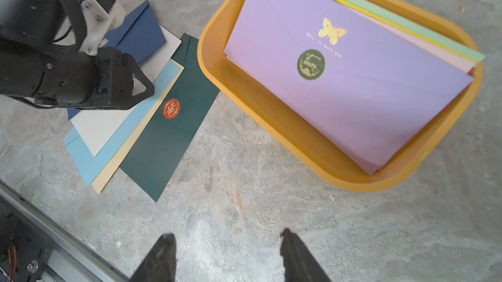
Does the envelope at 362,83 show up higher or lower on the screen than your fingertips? higher
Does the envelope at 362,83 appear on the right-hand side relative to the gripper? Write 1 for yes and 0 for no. 1
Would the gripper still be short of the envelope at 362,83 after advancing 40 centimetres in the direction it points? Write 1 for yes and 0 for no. 0
